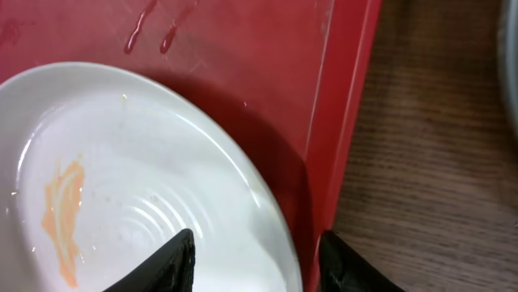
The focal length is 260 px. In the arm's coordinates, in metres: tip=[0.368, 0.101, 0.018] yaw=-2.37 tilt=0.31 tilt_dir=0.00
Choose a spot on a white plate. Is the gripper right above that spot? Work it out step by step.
White plate: pixel (121, 162)
Where the gripper would land: (265, 218)
Gap right in the image ≈ -0.071 m
Gap up in the image ≈ 0.019 m
Image right, in the arm's axes = (cos(yaw), sin(yaw)) = (cos(-2.37), sin(-2.37)) = (-0.717, -0.697)
Image up, in the arm's axes = (-sin(yaw), cos(yaw)) = (0.697, -0.717)
Move = gap right × image right + gap up × image up = -0.071 × (-0.717, -0.697) + 0.019 × (0.697, -0.717) = (0.064, 0.036) m
Target = tip + move = (0.368, 0.101) + (0.064, 0.036) = (0.432, 0.137) m
Length of the move = √(0.064² + 0.036²) = 0.073 m
Lined up (within 0.02 m)? 0.073 ≥ 0.02, so no
